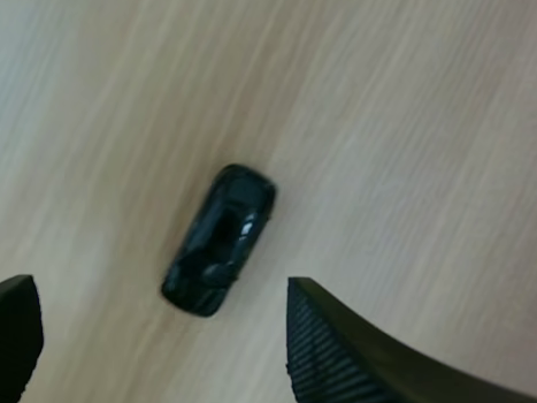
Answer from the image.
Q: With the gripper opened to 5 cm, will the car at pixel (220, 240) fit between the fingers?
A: yes
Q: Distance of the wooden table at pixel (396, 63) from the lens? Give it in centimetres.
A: 19.9 cm
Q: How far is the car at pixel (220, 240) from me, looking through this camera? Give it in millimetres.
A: 183 mm
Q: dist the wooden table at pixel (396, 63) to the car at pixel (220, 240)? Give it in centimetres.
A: 11.1 cm
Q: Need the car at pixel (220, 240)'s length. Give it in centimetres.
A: 6.7 cm
